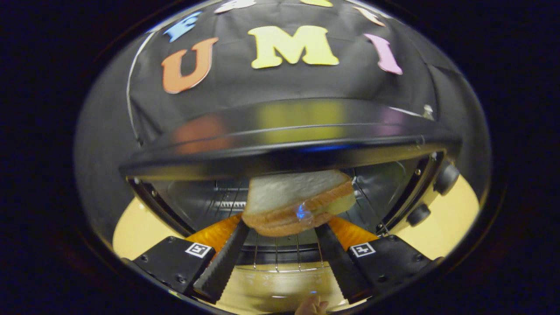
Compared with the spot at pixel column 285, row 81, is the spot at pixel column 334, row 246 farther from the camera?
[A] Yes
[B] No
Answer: B
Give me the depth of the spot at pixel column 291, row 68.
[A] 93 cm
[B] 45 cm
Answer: B
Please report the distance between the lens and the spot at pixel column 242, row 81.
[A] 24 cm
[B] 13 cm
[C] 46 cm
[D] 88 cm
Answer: C
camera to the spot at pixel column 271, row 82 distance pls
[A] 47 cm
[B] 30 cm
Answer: A
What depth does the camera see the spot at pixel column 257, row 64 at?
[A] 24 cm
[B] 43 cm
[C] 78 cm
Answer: B
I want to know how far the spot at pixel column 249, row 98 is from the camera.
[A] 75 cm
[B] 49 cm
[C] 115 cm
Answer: B
